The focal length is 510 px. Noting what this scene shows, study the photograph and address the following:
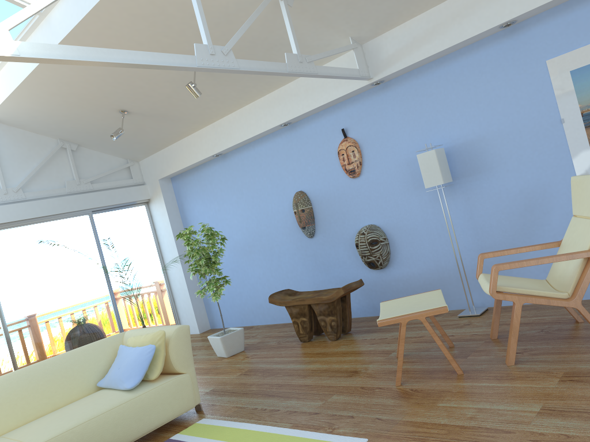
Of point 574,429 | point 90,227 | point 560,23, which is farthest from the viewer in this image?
point 90,227

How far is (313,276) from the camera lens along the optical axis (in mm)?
5759

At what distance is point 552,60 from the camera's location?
12.5 ft

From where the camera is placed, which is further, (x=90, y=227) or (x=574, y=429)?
(x=90, y=227)

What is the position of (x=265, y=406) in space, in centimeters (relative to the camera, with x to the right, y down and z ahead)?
(-20, 127, 349)

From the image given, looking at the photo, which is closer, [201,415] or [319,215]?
[201,415]

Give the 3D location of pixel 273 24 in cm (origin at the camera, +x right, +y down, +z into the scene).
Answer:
(-18, -167, 432)

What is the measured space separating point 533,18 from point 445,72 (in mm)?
773

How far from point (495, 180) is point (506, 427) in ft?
7.83

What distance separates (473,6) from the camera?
3.92 meters

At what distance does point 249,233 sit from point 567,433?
4.55m

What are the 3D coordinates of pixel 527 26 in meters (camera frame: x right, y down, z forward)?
(1.77, -1.48, 3.89)

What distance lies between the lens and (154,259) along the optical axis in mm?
7239

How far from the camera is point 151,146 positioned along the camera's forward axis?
6.75m

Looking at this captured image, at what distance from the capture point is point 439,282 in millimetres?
4750

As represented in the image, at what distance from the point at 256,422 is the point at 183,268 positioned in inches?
160

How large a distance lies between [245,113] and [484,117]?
262 centimetres

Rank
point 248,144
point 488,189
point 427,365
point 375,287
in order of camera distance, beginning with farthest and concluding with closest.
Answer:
1. point 248,144
2. point 375,287
3. point 488,189
4. point 427,365

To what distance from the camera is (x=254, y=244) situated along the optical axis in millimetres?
6301

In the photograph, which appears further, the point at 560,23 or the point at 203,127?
the point at 203,127

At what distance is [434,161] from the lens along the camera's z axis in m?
4.30

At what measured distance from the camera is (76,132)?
6.34m

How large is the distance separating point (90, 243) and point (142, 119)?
178cm
